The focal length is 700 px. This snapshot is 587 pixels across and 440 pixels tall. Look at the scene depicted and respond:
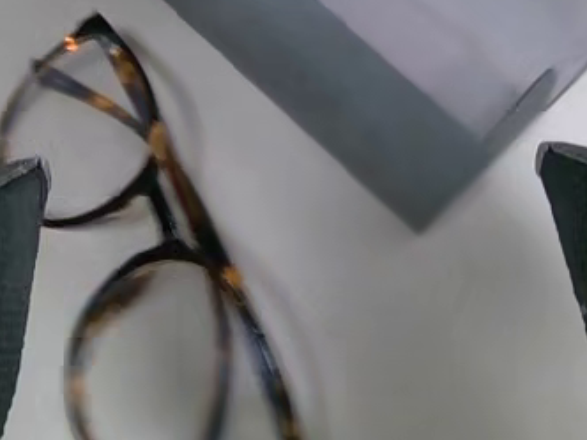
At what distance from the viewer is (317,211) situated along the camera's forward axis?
0.186 meters

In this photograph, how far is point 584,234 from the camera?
0.095 m

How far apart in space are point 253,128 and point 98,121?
0.141 ft

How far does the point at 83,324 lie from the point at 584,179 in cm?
11.4

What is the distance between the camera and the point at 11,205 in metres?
0.083

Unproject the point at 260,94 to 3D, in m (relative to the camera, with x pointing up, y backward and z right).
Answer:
(0.036, -0.200, -0.009)

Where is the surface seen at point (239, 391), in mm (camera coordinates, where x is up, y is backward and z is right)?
(-39, -163, -13)

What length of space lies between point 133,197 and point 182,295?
27mm

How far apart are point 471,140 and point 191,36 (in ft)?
0.289

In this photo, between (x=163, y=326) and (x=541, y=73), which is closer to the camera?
(x=163, y=326)

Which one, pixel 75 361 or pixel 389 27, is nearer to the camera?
pixel 75 361

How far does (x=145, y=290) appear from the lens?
16.9 cm

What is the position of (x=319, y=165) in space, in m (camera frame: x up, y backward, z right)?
(0.015, -0.193, 0.007)

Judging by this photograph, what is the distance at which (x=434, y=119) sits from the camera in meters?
0.170

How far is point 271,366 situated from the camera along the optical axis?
0.163 meters

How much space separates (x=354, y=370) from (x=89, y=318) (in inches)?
2.47

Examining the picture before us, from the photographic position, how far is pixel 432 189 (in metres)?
0.164

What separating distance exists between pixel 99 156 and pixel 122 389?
0.198 ft

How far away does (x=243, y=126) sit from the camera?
194 mm

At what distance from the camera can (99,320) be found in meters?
0.163
